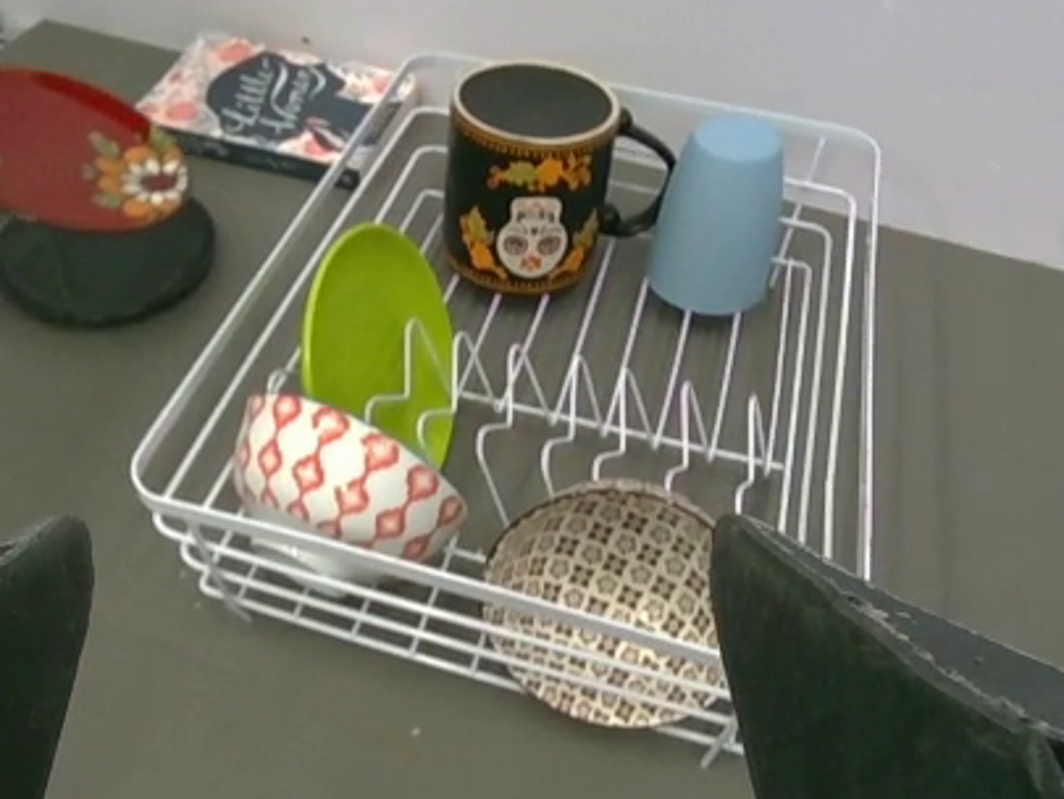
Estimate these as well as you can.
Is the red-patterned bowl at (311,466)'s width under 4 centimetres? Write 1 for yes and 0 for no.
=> 0
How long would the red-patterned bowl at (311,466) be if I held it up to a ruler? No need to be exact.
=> 11 centimetres
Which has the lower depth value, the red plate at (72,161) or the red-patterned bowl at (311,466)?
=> the red-patterned bowl
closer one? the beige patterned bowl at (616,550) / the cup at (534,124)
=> the beige patterned bowl
